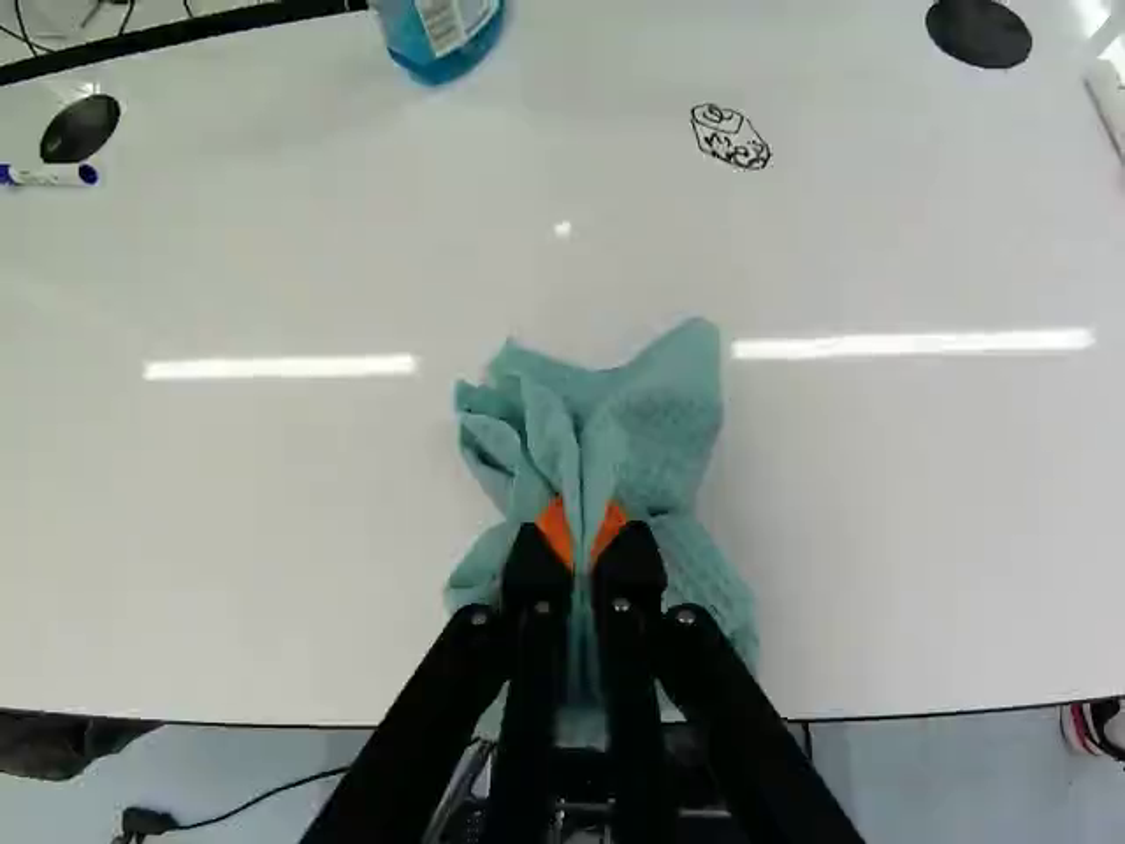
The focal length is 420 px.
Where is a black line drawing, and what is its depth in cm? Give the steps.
Location: (728, 136)
Edges: (691, 118), (771, 155)
Apparent size = √((771 - 691)² + (155 - 118)²) = 88 px
Real size ≈ 7.0 cm
Depth = focal length × real size / apparent size = 420 × 7.0 / 88 = 33.4 cm
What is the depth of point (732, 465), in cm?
26.5
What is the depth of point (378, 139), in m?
0.349
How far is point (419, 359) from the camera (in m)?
0.298
